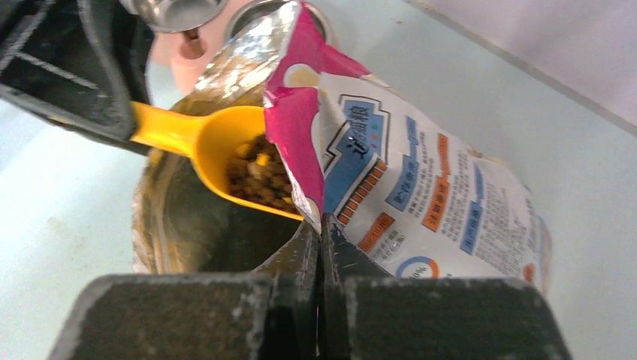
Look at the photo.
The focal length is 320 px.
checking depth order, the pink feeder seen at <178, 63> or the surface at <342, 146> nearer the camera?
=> the surface at <342, 146>
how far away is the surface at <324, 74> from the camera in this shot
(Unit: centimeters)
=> around 16.9 centimeters
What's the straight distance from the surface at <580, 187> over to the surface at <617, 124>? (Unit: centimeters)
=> around 11.8 centimeters
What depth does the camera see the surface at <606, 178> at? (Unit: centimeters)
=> around 41.0 centimeters
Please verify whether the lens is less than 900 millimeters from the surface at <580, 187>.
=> yes
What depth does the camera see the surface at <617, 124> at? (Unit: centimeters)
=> around 43.5 centimeters
